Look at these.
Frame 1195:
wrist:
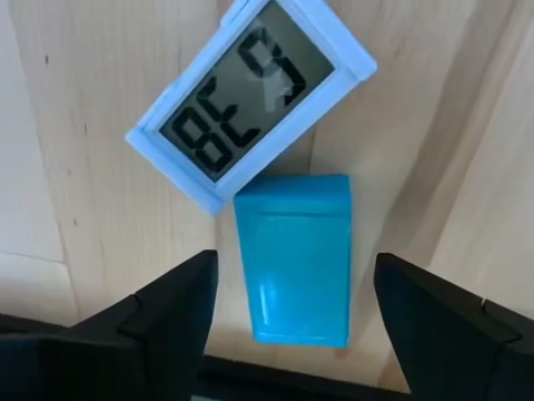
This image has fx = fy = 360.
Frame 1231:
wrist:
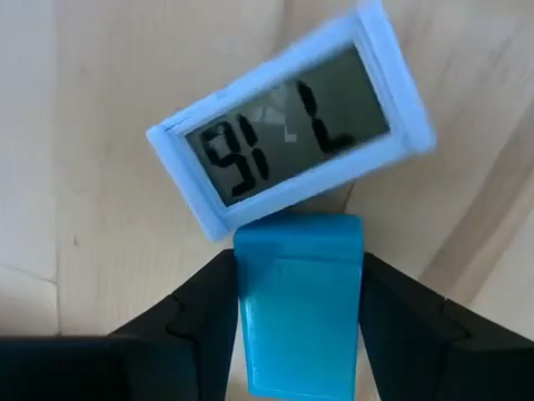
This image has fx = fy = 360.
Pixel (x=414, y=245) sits 4.2 inches from the camera.
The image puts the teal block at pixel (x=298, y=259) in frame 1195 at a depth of 4.2 inches.
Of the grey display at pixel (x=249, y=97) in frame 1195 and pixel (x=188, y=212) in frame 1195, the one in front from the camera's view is the grey display at pixel (x=249, y=97) in frame 1195.
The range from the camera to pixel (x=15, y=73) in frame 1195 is 4.4 inches.
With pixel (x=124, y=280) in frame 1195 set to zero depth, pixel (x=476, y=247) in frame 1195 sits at -1.2 inches.
